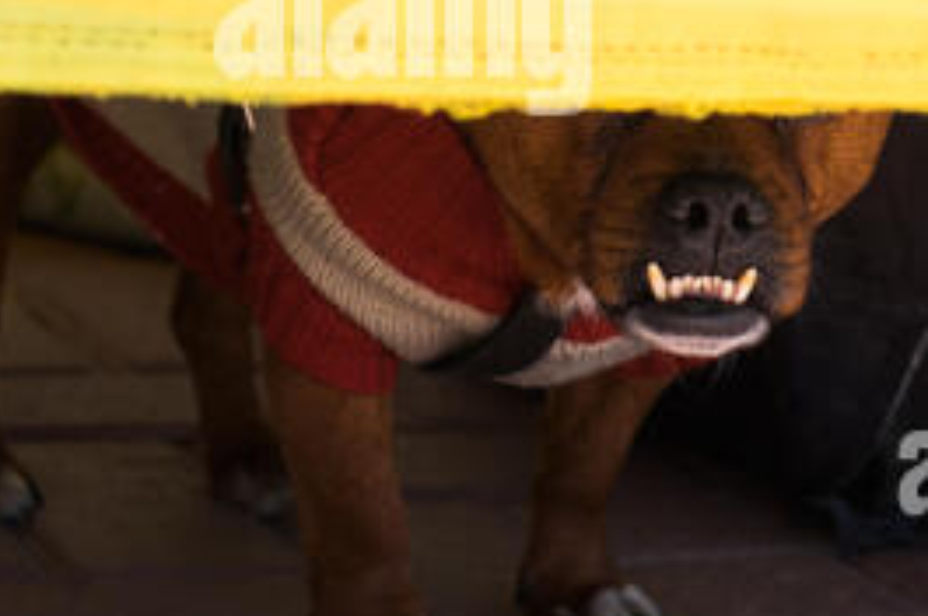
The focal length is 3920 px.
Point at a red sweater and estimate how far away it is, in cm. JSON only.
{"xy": [344, 236], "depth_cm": 142.6}
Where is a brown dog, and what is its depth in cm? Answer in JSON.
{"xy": [565, 243], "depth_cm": 138.5}
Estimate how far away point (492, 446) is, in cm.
186.9
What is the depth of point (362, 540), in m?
1.46
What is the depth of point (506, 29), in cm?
115.2
